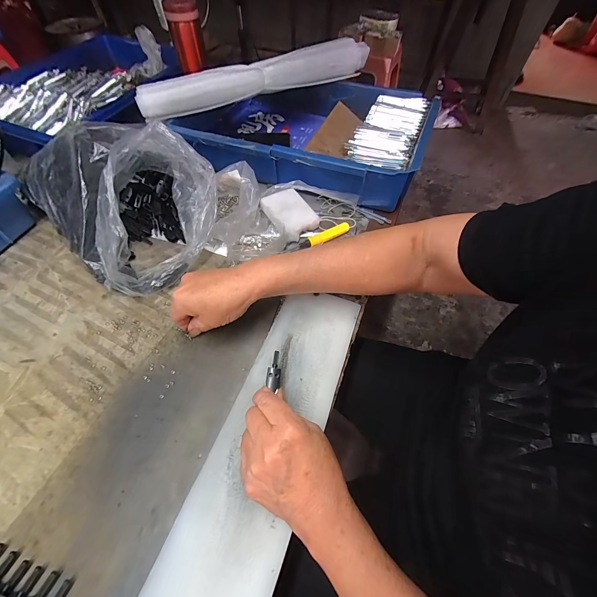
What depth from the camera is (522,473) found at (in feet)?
0.649

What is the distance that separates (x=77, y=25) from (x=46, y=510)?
2278 mm

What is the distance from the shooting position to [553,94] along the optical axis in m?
1.672

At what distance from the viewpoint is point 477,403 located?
243 millimetres

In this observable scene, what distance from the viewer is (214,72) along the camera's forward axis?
1.547 ft

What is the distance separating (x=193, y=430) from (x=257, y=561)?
0.399 feet

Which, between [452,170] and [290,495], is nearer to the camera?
[290,495]

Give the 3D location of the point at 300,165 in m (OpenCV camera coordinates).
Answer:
(0.002, -0.201, 0.431)

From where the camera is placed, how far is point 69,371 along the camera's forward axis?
1.050 feet

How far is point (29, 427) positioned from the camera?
287 mm

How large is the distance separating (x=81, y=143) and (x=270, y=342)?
1.176ft

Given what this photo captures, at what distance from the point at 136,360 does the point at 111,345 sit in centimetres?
4.0

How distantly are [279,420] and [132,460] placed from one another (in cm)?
15.9

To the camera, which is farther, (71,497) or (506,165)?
(506,165)

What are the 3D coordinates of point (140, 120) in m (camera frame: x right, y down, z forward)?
(-0.265, -0.299, 0.478)

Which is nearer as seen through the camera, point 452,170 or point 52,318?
point 52,318

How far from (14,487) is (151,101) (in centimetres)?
52.2

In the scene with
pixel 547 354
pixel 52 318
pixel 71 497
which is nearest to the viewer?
pixel 547 354

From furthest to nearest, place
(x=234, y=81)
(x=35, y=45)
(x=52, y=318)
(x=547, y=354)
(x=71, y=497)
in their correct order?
(x=35, y=45)
(x=234, y=81)
(x=52, y=318)
(x=71, y=497)
(x=547, y=354)

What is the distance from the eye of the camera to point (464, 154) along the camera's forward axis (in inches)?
61.55

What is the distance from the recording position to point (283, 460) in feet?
0.702

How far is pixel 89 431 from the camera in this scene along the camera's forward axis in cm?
28.5

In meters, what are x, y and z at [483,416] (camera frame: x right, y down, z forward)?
(0.153, 0.097, 0.235)
